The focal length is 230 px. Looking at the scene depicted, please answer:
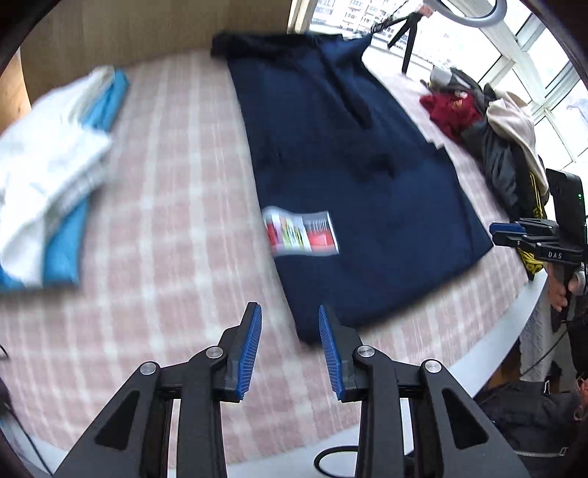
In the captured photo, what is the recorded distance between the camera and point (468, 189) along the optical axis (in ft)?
0.95

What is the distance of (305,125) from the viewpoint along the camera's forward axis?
22.7 cm

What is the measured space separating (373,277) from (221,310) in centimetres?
12.9

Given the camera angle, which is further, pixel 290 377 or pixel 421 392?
pixel 290 377

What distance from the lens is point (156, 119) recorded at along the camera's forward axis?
19.6cm

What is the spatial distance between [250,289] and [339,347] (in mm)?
102

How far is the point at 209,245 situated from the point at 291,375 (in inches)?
4.77

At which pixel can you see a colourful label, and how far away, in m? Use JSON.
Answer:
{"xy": [301, 229], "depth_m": 0.188}

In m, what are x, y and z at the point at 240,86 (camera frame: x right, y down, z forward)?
(-0.066, -0.209, 0.234)

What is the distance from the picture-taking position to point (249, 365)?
0.08m

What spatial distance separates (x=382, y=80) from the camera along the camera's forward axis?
0.33 metres

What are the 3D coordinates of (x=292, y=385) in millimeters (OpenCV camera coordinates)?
(1, 108, 152)

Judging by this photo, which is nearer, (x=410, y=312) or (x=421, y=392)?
(x=421, y=392)

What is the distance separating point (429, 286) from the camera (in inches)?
7.79

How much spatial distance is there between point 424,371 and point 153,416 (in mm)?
92

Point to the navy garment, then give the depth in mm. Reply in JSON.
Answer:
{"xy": [352, 176], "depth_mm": 217}

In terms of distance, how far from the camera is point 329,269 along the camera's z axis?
0.18m

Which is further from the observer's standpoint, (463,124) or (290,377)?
(463,124)

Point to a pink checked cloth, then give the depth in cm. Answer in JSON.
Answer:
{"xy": [154, 206], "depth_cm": 16.9}

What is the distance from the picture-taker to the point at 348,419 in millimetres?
150
